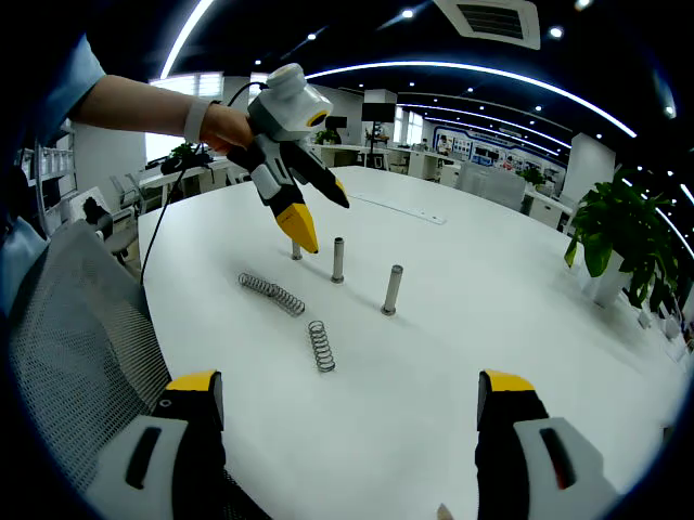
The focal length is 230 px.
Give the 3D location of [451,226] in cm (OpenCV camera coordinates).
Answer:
(24.7, -10.2, 52.2)

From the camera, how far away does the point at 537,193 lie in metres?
2.02

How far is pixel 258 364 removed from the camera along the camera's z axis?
182 mm

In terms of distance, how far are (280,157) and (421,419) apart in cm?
27.3

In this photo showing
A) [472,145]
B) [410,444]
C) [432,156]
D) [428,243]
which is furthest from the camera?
[472,145]

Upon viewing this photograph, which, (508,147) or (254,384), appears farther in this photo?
(508,147)

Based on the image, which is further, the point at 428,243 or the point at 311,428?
the point at 428,243

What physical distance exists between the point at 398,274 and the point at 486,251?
30.7 cm

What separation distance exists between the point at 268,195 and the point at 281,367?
155 mm

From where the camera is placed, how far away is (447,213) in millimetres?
608

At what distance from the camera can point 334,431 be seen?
13.8 centimetres

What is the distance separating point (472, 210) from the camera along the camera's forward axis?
69.2 cm

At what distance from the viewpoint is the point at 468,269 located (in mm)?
354

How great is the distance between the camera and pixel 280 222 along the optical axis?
19.8 centimetres

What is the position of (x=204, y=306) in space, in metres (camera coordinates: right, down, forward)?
(-0.179, 0.046, 0.234)

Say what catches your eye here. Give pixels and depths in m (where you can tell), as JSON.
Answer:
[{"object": "mesh chair", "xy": [64, 324]}, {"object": "springs", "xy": [320, 343], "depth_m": 0.203}]

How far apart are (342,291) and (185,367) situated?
0.660 feet

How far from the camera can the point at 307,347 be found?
20.7cm
